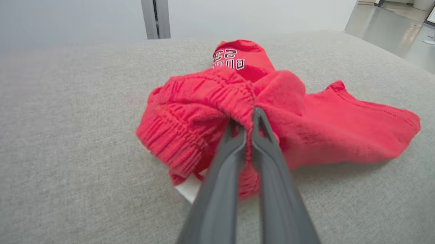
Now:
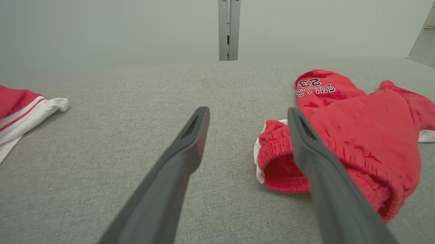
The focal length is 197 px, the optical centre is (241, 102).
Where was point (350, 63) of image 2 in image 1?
[291, 39]
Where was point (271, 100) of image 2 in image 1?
hidden
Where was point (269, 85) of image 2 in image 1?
[197, 70]
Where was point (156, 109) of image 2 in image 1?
[25, 119]
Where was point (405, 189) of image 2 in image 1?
moved
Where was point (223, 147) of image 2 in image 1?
[122, 168]
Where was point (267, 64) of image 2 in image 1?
[197, 42]
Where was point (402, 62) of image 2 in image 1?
[340, 36]
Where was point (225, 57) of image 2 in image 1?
[156, 35]
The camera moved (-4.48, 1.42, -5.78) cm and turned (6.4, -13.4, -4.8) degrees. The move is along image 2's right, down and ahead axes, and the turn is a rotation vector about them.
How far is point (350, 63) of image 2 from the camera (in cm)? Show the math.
In image 1: (291, 39)
Lens distortion: small
Corrected for the turn = (291, 39) rotated by (-6.4, 13.4, 4.8) degrees = (347, 64)
Shift in x = 347 - 350 = -3 px, too small to triangulate
Estimated depth: about 49.7 cm
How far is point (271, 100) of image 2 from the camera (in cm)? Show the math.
In image 1: hidden, so can't triangulate
Estimated depth: about 31.8 cm
